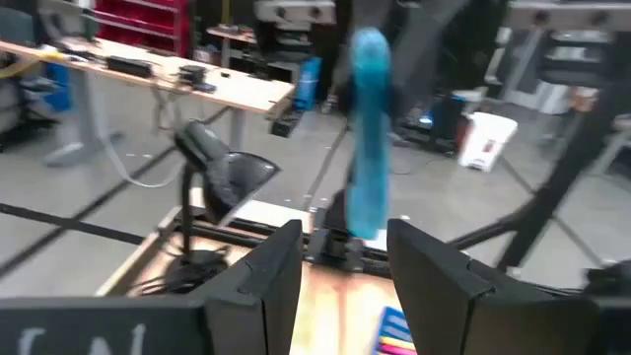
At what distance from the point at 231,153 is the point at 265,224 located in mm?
338

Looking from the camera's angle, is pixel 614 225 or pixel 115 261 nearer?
pixel 115 261

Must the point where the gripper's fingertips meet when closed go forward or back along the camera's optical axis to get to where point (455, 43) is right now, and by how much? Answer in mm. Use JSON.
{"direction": "forward", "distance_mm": 23}

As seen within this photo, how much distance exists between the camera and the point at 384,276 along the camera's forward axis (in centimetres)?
71.6

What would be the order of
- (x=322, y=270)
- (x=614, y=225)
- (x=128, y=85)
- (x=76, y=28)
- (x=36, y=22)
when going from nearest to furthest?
(x=322, y=270)
(x=36, y=22)
(x=76, y=28)
(x=614, y=225)
(x=128, y=85)

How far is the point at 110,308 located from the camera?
3.5 centimetres

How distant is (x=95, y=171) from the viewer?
228.9cm

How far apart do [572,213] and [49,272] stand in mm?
4170

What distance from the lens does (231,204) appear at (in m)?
0.441

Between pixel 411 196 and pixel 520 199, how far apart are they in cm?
132.2

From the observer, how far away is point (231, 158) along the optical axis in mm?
460

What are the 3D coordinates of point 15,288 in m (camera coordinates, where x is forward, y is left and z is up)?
(1.404, 1.343, -0.479)

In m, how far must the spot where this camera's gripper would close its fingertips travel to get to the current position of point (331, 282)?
0.598

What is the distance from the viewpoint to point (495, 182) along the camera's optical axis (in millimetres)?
3511

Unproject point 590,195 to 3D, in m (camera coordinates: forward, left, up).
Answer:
(3.670, -3.162, -0.179)

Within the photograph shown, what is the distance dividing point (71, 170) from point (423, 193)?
9.285 ft

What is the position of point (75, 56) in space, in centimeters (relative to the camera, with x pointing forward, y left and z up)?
(184.9, 142.2, 72.5)

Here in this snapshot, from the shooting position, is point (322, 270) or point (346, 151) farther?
point (346, 151)

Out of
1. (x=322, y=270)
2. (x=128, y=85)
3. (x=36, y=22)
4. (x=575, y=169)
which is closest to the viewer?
(x=575, y=169)

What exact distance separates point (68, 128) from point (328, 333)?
3.123 metres

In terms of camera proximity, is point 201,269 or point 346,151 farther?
point 346,151

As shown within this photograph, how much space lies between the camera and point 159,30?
13.370ft

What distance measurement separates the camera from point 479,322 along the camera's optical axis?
5.7cm

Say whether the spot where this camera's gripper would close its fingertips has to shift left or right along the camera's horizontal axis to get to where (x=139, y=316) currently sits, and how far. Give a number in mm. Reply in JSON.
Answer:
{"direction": "left", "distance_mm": 30}

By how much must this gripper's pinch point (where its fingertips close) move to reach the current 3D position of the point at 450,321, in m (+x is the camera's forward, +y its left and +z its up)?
(-0.043, -0.018, -0.011)

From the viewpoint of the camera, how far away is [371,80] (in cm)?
9.2

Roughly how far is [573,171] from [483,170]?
3504 mm
